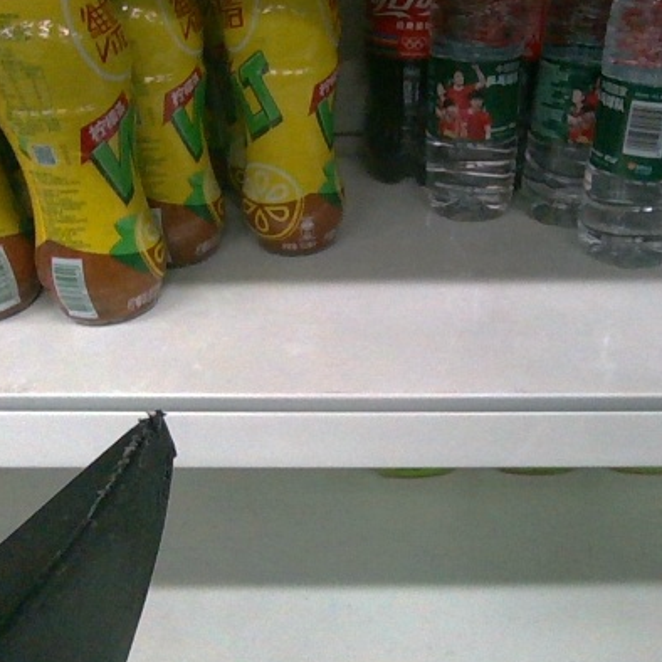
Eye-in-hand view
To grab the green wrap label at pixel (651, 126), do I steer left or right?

My answer: right.

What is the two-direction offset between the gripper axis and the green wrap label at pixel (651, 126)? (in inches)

Go 5.6 inches right and 1.7 inches down.

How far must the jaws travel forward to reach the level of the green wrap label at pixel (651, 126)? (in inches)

Around 11.9 inches forward.

